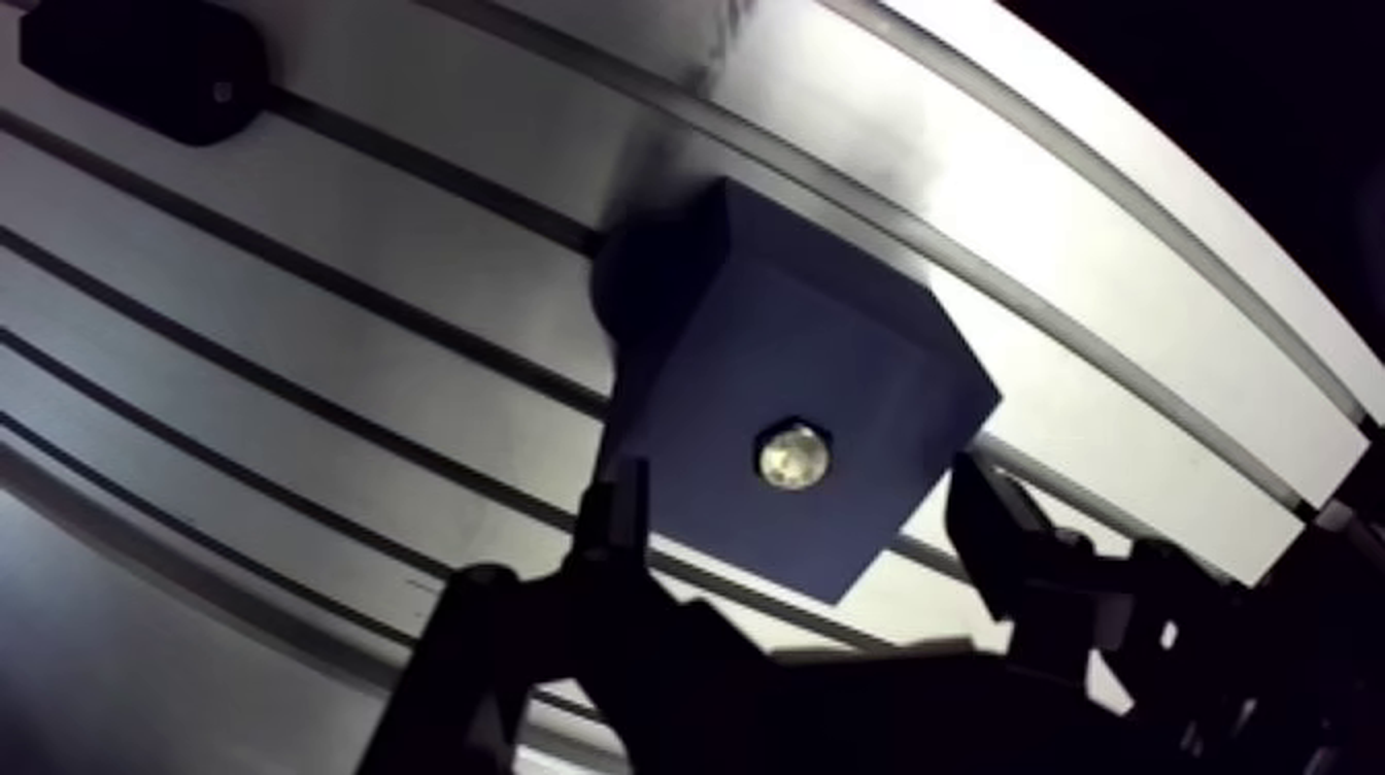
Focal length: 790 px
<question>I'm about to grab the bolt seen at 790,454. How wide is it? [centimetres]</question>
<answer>It's about 1.8cm across.</answer>
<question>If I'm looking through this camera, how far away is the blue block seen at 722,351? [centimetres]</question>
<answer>About 17.2cm from the camera.</answer>
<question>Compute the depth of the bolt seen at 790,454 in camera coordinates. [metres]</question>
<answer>About 0.182m.</answer>
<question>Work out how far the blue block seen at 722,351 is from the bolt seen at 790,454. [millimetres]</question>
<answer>Around 30mm.</answer>
